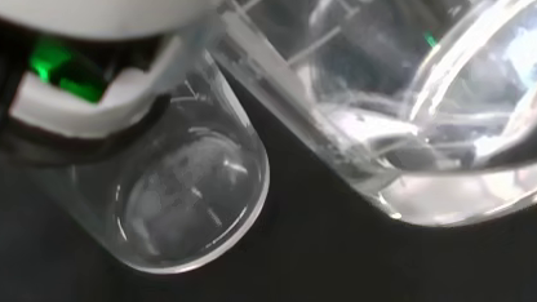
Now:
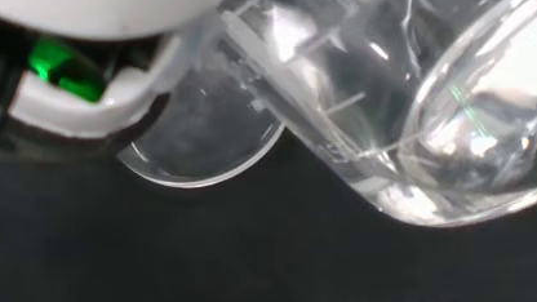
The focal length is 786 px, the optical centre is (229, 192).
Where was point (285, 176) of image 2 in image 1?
[273, 247]
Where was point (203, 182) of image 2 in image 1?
[197, 262]
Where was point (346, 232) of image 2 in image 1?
[335, 293]
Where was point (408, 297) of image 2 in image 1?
out of view
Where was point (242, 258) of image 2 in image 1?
out of view
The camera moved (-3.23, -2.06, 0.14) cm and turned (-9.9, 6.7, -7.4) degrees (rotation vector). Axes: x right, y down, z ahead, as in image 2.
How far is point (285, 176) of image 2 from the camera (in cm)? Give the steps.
Same point in image 1: (273, 247)
Lens distortion: small
With the camera's turn undone = (273, 247) rotated by (9.9, -6.7, 7.4) degrees = (182, 110)
Parallax in x = 182 - 285 = -103 px
Pixels from centre = 182 - 229 = -47 px
Depth = (focal length · move right - pixels from centre · move ahead) / parallax = (786 · (-3.23) - (-47) · 0.14) / (-103) = (-2538.78 - (-6.58)) / (-103) = -2532.2 / (-103) = 24.6 cm
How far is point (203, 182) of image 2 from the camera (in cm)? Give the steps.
Same point in image 1: (197, 262)
Lens distortion: small
With the camera's turn undone = (197, 262) rotated by (9.9, -6.7, 7.4) degrees = (104, 115)
Parallax in x = 104 - 203 = -99 px
Pixels from centre = 104 - 229 = -125 px
Depth = (focal length · move right - pixels from centre · move ahead) / parallax = (786 · (-3.23) - (-125) · 0.14) / (-99) = (-2538.78 - (-17.5)) / (-99) = -2521.28 / (-99) = 25.5 cm
